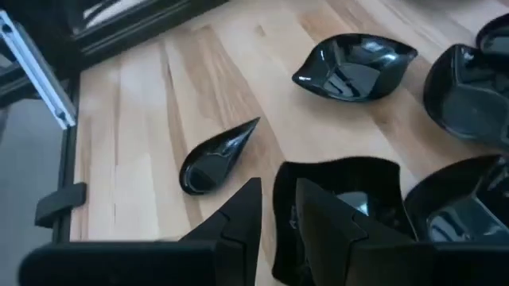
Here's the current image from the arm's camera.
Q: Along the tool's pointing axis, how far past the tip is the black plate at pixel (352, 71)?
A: 14.6cm
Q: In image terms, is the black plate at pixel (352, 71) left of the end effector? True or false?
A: false
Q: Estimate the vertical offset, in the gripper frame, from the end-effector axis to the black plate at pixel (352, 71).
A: 3.6cm up
